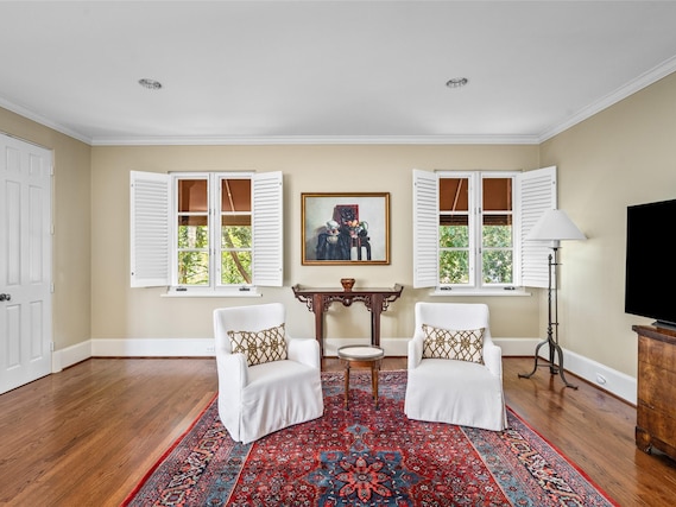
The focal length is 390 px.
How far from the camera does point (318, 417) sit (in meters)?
2.94

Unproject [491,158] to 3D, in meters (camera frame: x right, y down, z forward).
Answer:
(1.86, -1.15, 4.71)

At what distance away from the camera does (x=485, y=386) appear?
2.76m

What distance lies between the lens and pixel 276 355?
3.11m

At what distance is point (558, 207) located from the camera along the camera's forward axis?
4.31m

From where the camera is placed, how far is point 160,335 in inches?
186

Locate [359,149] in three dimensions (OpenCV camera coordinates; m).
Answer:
(0.26, -1.26, 4.69)

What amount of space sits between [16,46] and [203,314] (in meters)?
3.02

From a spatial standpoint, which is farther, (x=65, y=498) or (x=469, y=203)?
(x=469, y=203)

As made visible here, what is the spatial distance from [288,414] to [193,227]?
2.83 metres

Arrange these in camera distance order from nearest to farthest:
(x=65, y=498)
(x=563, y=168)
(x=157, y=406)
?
1. (x=65, y=498)
2. (x=157, y=406)
3. (x=563, y=168)

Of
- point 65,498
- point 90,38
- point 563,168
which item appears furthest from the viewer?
point 563,168

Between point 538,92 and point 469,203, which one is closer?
point 538,92

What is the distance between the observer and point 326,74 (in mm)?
3055

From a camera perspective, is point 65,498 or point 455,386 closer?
point 65,498

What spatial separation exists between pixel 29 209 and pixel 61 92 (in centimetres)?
123

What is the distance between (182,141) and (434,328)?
11.8 feet

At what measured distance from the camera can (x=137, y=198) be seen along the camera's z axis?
14.9 ft

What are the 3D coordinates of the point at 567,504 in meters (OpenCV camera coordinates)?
(1.16, 1.26, 1.96)

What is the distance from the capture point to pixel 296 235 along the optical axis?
4702 mm

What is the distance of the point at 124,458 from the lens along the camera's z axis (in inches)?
95.4

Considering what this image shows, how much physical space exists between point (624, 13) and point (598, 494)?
8.85 ft

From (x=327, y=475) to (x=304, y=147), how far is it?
3.58 meters
